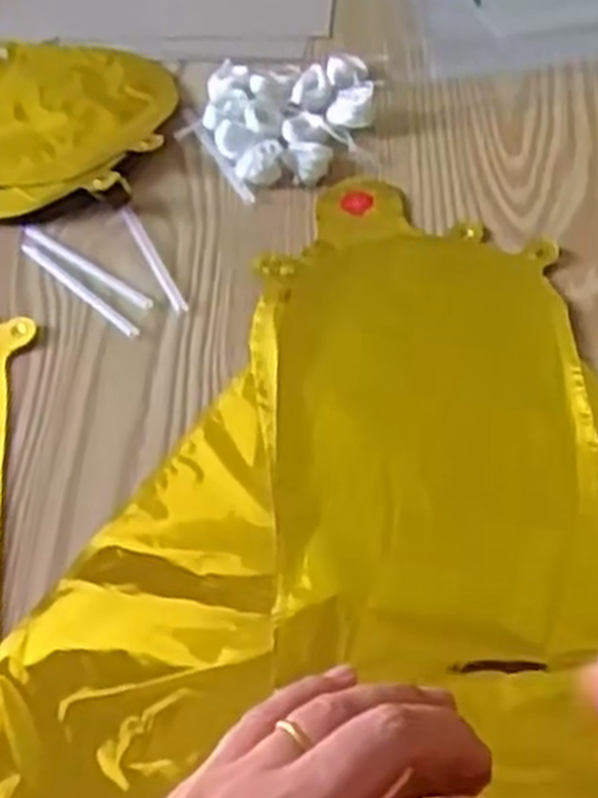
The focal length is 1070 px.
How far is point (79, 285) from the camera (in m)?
0.471
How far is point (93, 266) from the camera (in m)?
0.480
